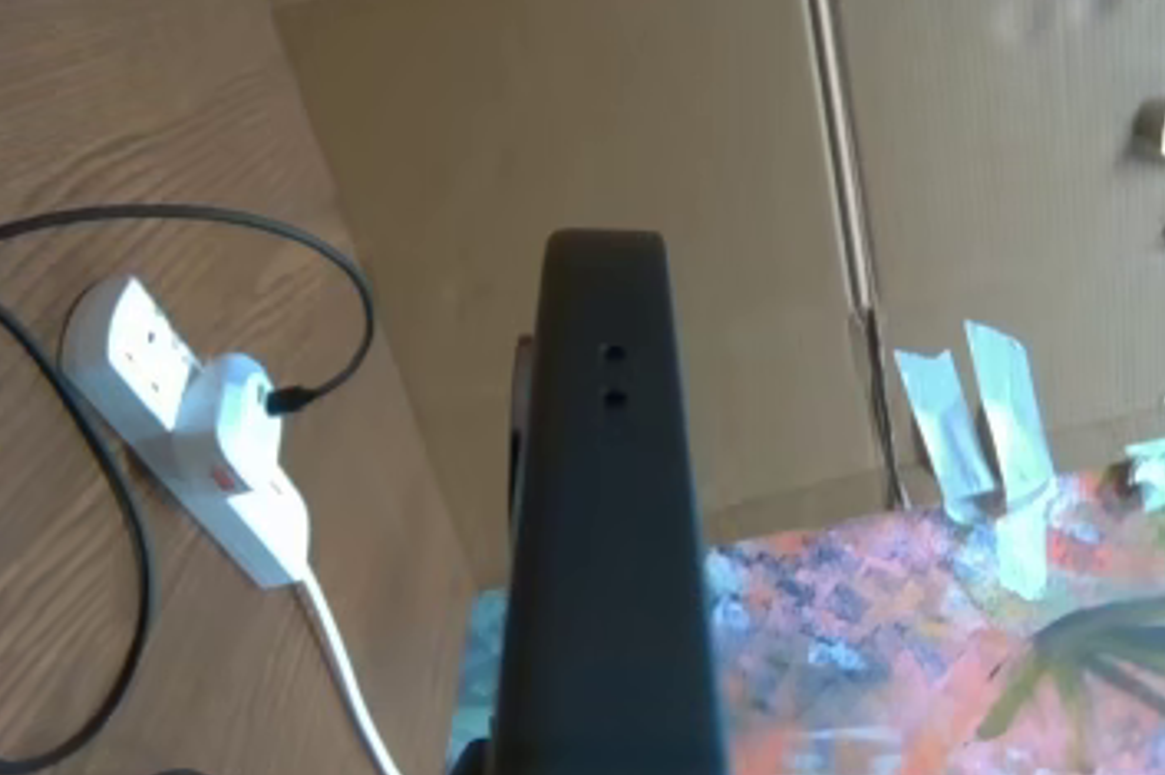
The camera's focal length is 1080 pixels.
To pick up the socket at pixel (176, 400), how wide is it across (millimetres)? About 73 millimetres.
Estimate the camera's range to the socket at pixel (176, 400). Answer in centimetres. About 51.6 centimetres.
